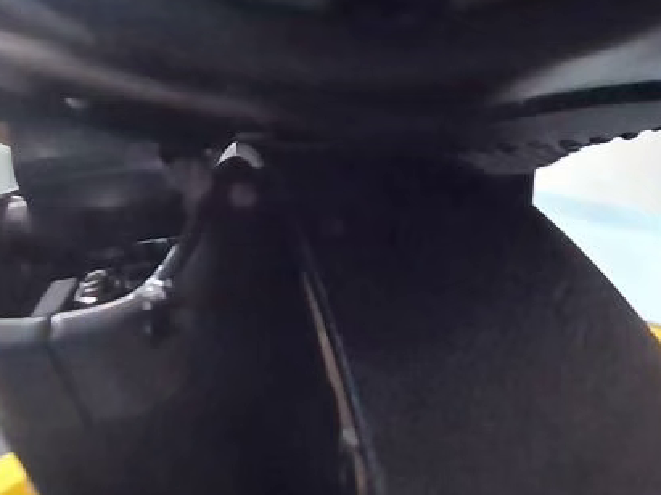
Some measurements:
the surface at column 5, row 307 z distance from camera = 6.1 cm.
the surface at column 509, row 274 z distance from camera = 6.8 cm.
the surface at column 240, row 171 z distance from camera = 6.5 cm.
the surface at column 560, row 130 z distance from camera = 6.6 cm.
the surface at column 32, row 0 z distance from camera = 5.0 cm.
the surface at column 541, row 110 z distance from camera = 6.4 cm.
